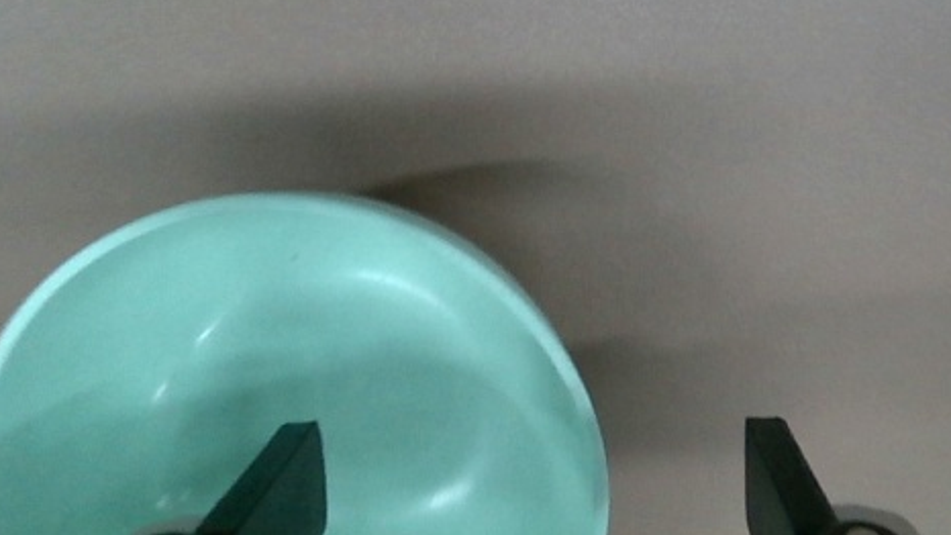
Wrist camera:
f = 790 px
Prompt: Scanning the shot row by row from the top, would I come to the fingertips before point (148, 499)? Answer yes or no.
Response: Yes

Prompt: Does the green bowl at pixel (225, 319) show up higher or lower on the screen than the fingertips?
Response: Higher

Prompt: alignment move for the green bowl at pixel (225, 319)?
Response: Left: 0.080 meters, up: 0.014 meters

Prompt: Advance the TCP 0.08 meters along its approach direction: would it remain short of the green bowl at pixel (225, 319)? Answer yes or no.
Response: No

